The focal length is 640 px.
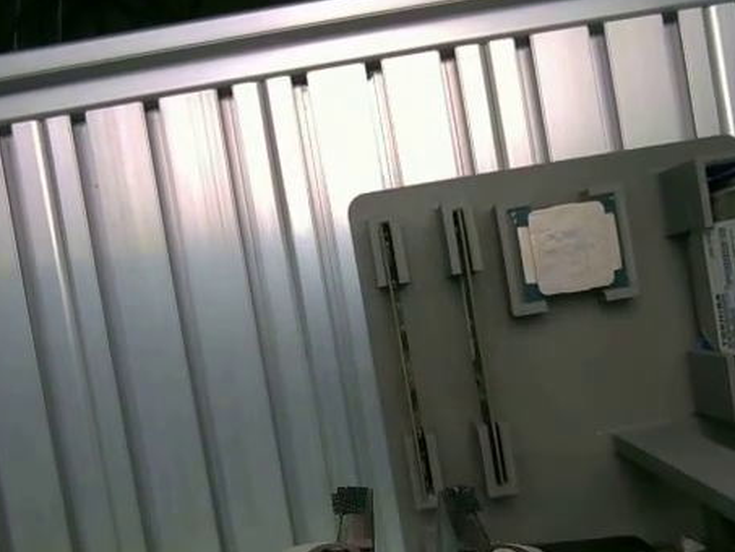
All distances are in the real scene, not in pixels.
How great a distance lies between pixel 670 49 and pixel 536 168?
9.9cm

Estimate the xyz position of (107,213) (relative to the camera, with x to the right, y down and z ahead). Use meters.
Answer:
(-0.138, -0.033, 0.342)

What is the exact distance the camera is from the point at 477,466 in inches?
12.61

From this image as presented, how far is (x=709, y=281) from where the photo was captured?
0.303 m

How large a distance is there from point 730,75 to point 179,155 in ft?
0.967

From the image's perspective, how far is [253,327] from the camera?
33.8 cm

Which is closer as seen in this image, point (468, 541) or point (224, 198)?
point (468, 541)

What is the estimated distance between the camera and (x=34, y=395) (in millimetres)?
338

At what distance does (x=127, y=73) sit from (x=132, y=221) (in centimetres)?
7.9

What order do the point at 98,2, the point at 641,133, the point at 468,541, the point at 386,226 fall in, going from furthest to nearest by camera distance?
the point at 98,2 → the point at 641,133 → the point at 386,226 → the point at 468,541

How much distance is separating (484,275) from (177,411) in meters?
0.176

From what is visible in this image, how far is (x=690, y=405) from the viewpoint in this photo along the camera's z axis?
324 millimetres

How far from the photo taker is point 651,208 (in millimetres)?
329

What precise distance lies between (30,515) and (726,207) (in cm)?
38.0

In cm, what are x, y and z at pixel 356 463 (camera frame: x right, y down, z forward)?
(-0.6, 9.9, 33.2)

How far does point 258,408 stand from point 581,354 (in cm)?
17.0

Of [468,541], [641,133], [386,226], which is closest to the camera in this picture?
[468,541]

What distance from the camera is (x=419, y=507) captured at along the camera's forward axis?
12.01 inches

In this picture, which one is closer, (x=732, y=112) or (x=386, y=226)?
(x=386, y=226)

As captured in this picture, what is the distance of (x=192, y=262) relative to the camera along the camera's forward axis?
1.116ft

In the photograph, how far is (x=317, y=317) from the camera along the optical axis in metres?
0.337

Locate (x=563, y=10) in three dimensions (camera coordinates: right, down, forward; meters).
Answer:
(0.104, -0.140, 0.343)
